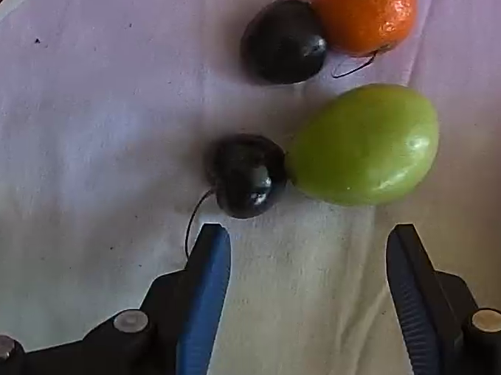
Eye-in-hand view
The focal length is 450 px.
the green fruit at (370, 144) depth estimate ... 13.6 cm
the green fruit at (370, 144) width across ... 4.9 cm
